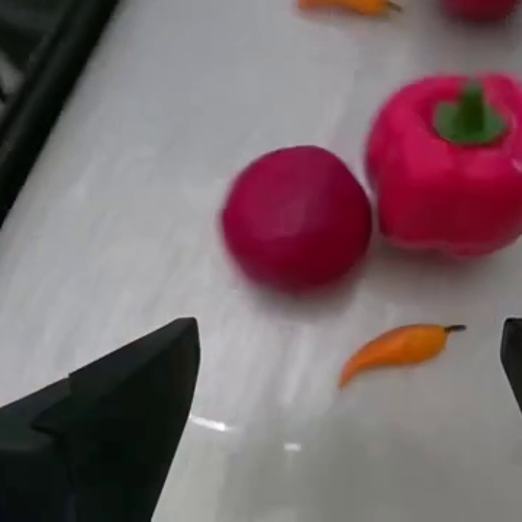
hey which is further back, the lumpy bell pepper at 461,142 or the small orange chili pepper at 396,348 The small orange chili pepper.
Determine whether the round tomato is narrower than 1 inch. No.
